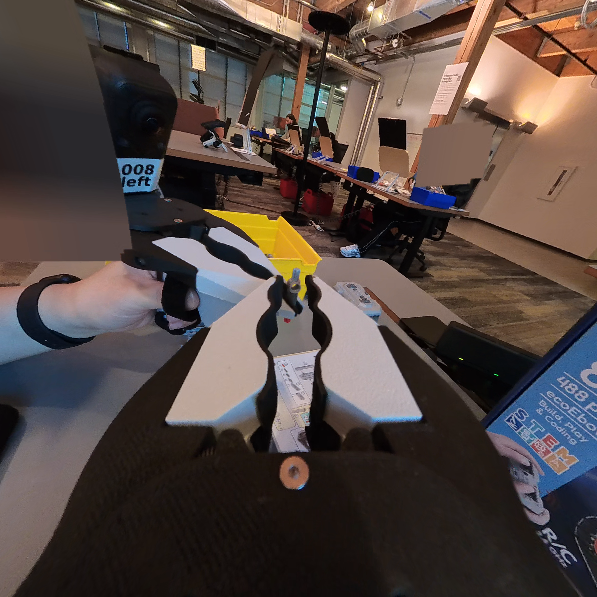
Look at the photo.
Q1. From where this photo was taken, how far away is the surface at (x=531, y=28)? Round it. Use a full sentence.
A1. The surface at (x=531, y=28) appears at a camera distance of 169 inches.

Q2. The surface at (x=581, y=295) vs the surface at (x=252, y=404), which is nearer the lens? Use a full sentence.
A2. Between the surface at (x=581, y=295) and the surface at (x=252, y=404), the lens is nearest to the surface at (x=252, y=404).

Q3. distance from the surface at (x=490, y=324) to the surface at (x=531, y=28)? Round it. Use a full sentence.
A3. As the crow flies, the surface at (x=490, y=324) to the surface at (x=531, y=28) is 230 inches.

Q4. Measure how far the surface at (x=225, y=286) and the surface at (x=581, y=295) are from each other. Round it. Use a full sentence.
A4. Between the surface at (x=225, y=286) and the surface at (x=581, y=295), the distance is 187 inches.

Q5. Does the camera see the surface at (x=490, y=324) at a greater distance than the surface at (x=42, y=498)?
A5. Yes

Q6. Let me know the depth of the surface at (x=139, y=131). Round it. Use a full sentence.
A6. The photo places the surface at (x=139, y=131) at a depth of 6 inches.

